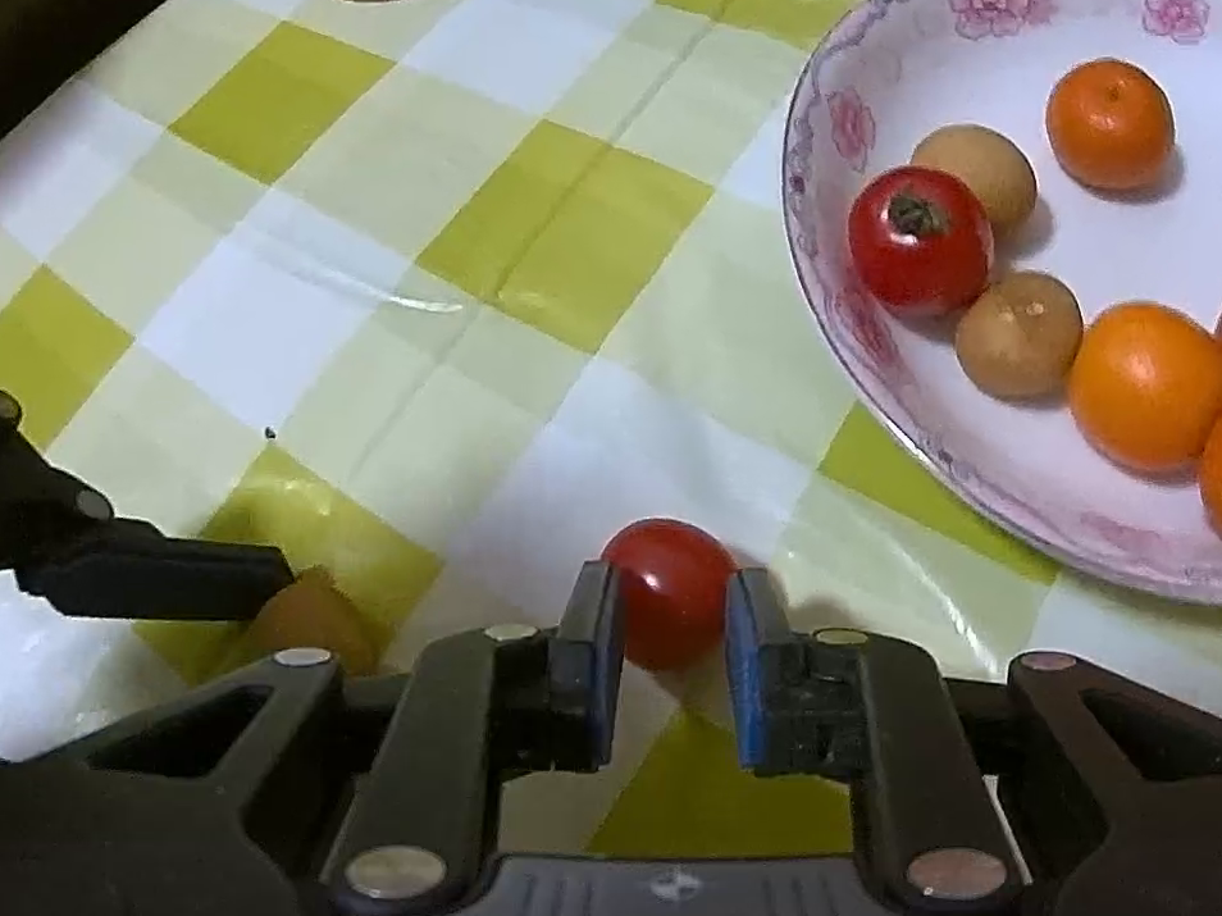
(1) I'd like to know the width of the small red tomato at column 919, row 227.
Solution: Roughly 29 millimetres
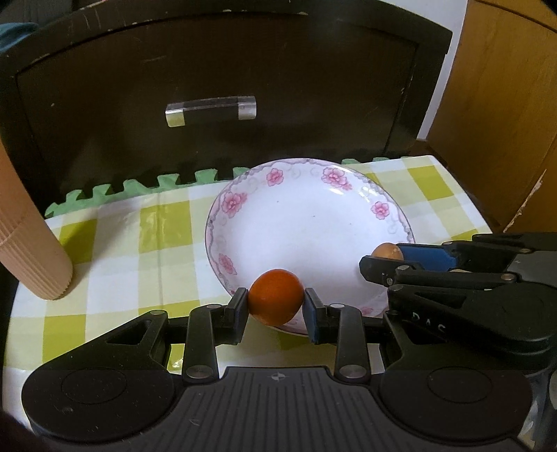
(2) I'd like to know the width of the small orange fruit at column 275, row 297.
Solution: Roughly 29 millimetres
